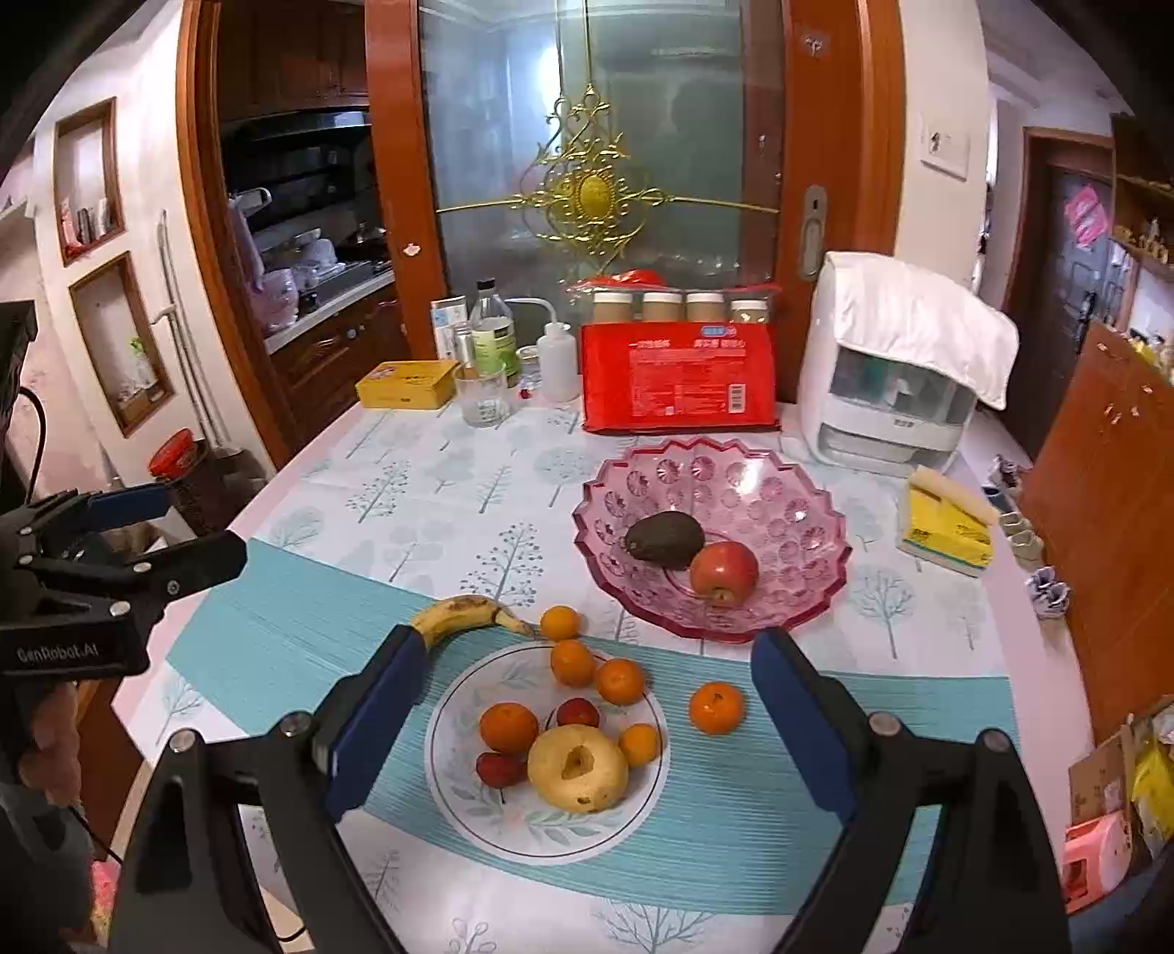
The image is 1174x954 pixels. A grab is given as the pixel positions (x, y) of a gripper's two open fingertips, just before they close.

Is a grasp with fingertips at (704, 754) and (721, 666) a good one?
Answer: No

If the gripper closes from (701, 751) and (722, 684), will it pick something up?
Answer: No

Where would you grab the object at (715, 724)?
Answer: [[673, 718], [751, 709]]

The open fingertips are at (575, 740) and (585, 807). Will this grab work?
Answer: No

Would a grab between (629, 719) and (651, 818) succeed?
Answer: No

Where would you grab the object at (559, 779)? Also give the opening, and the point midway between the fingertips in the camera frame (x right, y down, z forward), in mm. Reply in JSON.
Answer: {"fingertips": [[519, 784], [637, 758]], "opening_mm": 90, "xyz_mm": [-7, 198, 290]}

